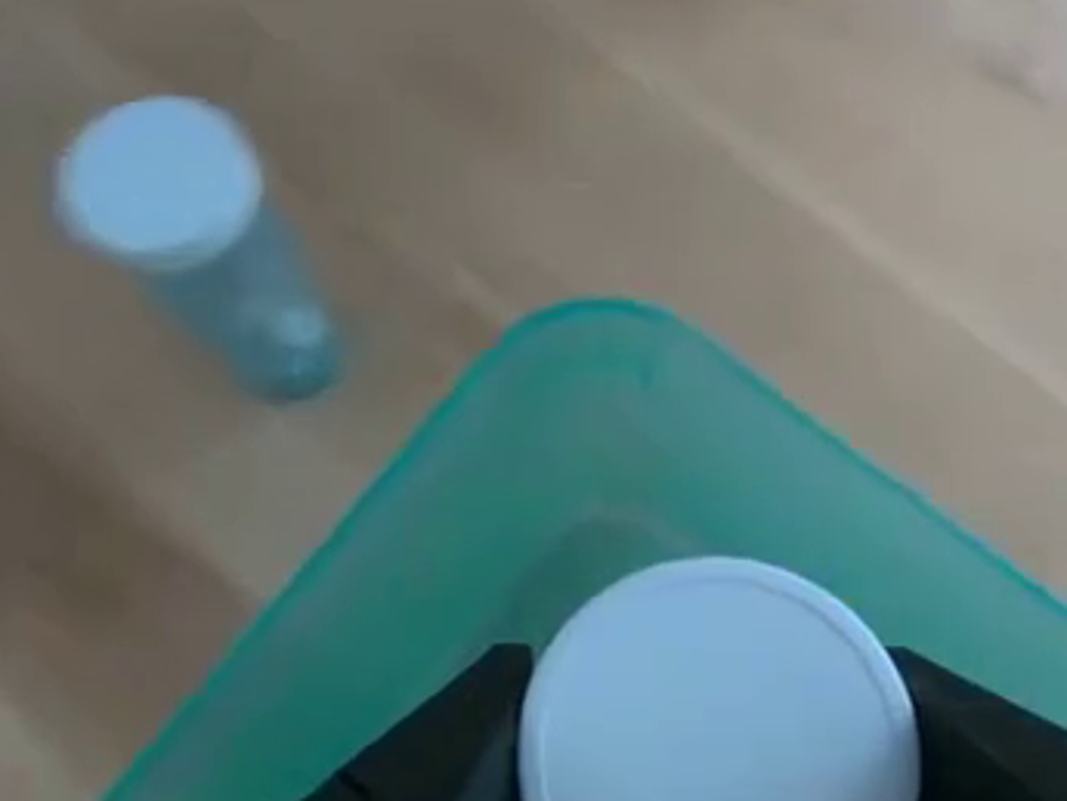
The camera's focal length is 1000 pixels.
Can you see whether the small bottle near (165,211) or the cap near (715,712) is farther from the camera? Answer in JSON.
Answer:
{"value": "small bottle"}
Do you know how wide the small bottle near (165,211) is? [cm] Answer in JSON.
Answer:
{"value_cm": 2.6}
Kindly provide the distance between the cap near (715,712) and the small bottle near (165,211). [cm] Answer in JSON.
Answer:
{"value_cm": 11.4}
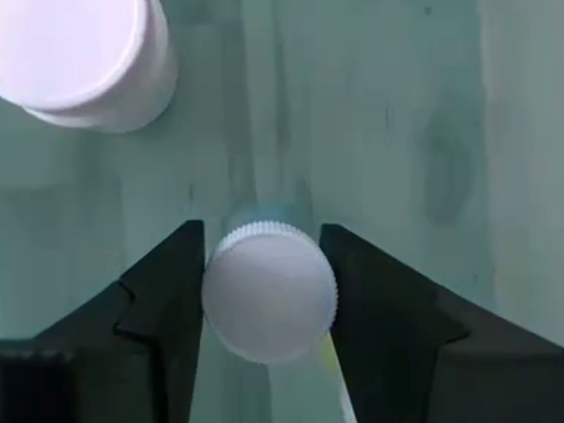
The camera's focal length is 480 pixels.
Do you know how wide the cap near (268,292) is? [cm] Answer in JSON.
Answer:
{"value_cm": 2.4}
